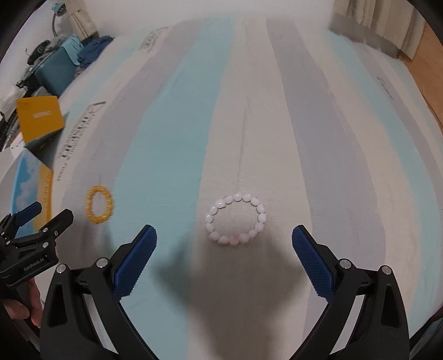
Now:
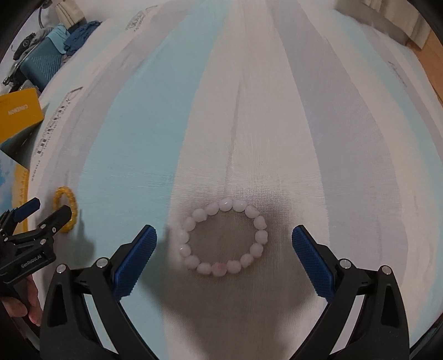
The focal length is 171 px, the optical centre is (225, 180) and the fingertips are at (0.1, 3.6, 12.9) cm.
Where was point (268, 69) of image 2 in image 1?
[267, 96]
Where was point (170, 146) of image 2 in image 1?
[196, 157]
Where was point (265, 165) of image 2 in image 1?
[264, 171]
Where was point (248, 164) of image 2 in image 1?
[252, 170]
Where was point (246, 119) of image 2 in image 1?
[250, 137]
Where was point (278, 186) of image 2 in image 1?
[274, 185]
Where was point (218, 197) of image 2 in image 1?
[232, 192]
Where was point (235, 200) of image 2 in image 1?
[244, 194]
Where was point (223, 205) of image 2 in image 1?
[236, 197]
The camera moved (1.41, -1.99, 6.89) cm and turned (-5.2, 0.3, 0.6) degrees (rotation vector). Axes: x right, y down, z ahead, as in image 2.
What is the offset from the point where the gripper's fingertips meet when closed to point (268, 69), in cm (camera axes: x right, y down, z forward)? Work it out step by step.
Match in image 1: (267, 96)
Lens distortion: too large to triangulate
Estimated depth ≈ 22.3 cm
Right of the camera ≈ 6.7 cm
Down from the camera ≈ -17.5 cm
From the fingertips = (right, down, depth) − fingertips = (6.7, -17.5, 22.3) − (0.1, 3.6, 12.9) = (6.6, -21.1, 9.4) cm
Between the fingers? no
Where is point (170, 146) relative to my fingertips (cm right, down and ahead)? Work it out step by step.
Match in image 1: (196, 157)
Lens distortion: too large to triangulate
Estimated depth ≈ 17.5 cm
Right of the camera ≈ -6.0 cm
Down from the camera ≈ -3.6 cm
From the fingertips = (right, down, depth) − fingertips = (-6.0, -3.6, 17.5) − (0.1, 3.6, 12.9) = (-6.1, -7.2, 4.6) cm
Between the fingers? no
